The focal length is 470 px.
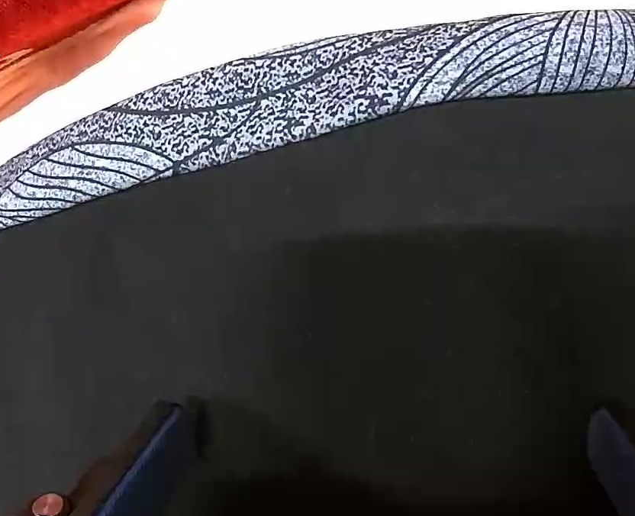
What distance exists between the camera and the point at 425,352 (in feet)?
0.43

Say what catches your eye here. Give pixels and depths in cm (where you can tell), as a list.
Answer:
- pants [385, 360]: 13.4 cm
- grey band [309, 101]

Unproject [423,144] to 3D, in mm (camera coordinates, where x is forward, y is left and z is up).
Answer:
(135, -31, 34)

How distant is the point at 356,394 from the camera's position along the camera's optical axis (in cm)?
13.3

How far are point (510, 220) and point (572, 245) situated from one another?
0.072 feet

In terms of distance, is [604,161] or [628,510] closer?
[628,510]

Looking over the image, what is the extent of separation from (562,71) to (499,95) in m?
0.02

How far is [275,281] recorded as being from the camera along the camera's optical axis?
148mm

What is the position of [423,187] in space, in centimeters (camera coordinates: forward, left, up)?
(13.0, -3.0, 2.0)

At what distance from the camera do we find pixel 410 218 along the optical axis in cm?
12.8

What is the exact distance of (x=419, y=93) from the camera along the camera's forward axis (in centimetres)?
13.6

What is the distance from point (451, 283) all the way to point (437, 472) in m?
0.06

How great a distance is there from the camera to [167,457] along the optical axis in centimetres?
11.4

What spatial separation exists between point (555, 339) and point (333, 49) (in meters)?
0.11

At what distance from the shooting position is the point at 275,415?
13.6 centimetres

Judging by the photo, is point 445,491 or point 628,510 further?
point 445,491

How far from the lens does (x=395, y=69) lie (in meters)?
0.13
